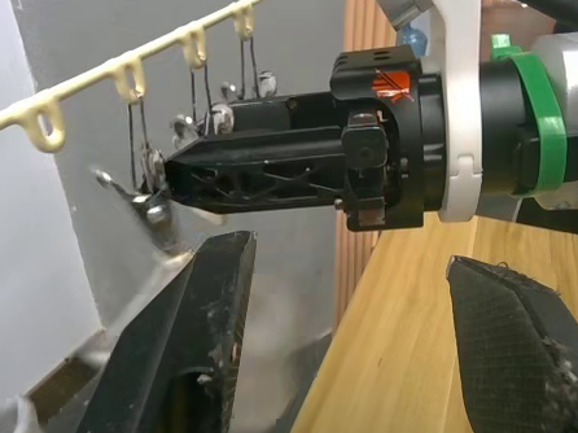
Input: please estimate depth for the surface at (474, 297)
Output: Approximately 3.5 inches
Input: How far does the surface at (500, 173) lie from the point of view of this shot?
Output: Approximately 6.2 inches
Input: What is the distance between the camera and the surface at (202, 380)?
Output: Approximately 2.4 inches
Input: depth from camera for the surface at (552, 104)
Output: Approximately 5.8 inches
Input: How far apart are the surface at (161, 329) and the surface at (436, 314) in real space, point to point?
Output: Approximately 16.6 inches
